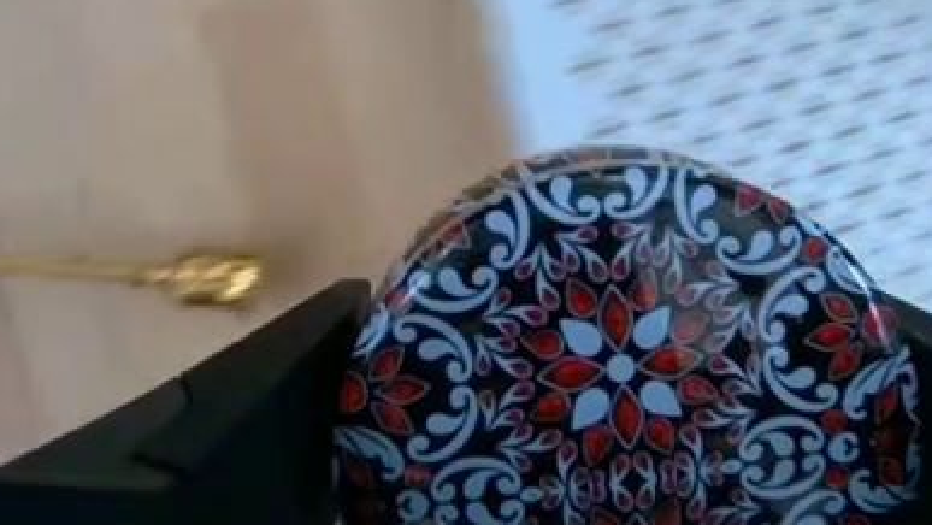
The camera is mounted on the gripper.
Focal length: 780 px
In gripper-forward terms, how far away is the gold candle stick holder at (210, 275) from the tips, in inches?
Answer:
7.2 inches
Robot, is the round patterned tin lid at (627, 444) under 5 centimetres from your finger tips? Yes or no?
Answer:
yes
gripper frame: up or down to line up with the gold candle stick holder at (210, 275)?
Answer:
down
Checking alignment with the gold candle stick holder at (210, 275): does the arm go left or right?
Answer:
left
